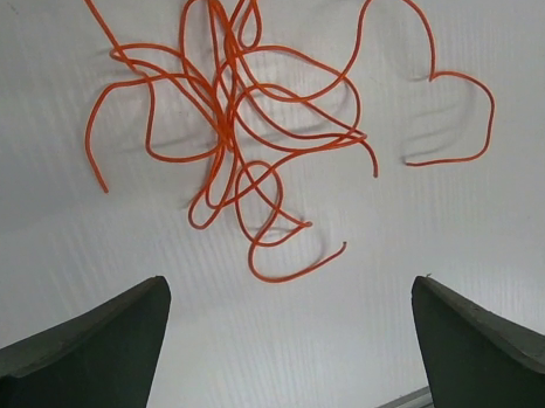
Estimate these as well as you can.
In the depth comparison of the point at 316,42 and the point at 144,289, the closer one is the point at 144,289.
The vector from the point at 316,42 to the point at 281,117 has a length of 4 cm.
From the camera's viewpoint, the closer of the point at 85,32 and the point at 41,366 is the point at 41,366.
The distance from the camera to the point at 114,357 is 11 cm.
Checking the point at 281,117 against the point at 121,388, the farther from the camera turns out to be the point at 281,117.
